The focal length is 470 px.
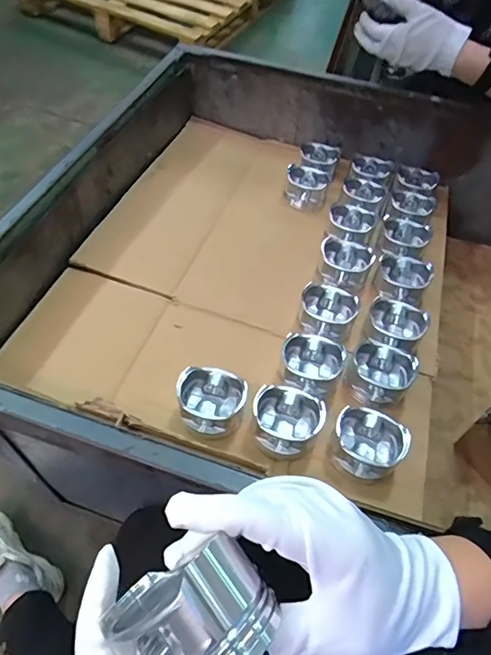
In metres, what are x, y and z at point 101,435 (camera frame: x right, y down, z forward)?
(-0.124, 0.093, 0.407)

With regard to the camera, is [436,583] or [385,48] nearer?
[436,583]

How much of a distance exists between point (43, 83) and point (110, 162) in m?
1.37

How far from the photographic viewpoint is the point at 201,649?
203 millimetres

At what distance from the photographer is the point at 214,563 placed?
234mm

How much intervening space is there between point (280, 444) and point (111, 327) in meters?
0.27

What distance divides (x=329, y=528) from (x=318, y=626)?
0.154 feet

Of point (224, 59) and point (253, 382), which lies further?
point (224, 59)

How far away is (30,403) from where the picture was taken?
0.42m

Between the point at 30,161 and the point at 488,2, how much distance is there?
147.3 cm

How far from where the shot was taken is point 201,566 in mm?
232

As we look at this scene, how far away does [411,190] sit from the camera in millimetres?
785

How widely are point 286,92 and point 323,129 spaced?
0.310 ft

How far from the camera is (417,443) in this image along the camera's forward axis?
0.56 m

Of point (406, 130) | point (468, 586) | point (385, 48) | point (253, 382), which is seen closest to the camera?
point (468, 586)

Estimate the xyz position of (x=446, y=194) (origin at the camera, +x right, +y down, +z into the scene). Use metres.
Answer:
(0.355, -0.234, 0.834)

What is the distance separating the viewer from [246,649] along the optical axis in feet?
0.73

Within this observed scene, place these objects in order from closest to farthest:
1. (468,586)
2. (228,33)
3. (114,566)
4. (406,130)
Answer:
(114,566), (468,586), (406,130), (228,33)

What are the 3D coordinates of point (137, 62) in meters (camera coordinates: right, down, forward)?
(-0.422, -1.039, 1.855)

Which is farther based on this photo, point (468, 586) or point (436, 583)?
point (468, 586)

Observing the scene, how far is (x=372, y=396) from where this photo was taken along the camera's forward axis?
55.6 centimetres

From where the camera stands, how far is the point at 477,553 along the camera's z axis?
304 millimetres

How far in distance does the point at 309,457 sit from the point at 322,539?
0.29m
